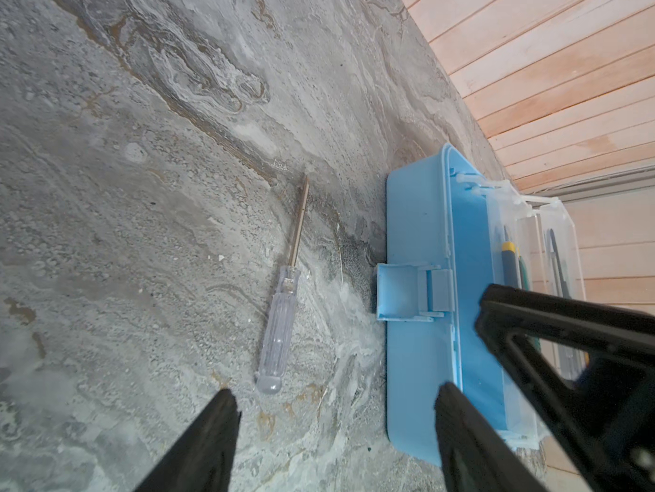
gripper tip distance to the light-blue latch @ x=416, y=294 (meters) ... 0.202
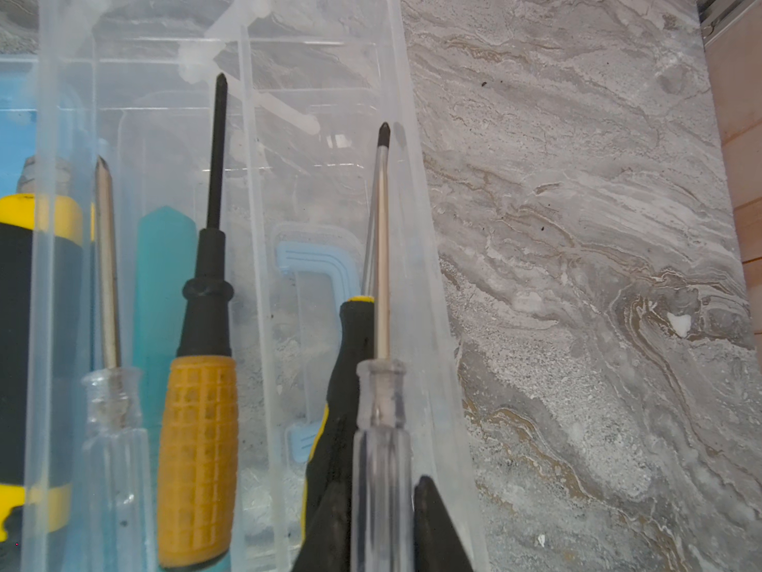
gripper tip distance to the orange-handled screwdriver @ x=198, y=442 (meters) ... 0.051
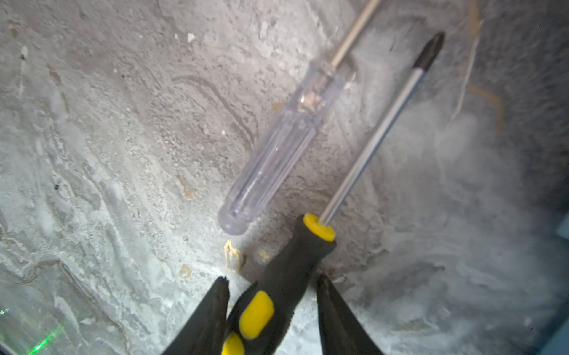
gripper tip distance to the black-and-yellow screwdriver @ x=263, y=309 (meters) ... 0.017
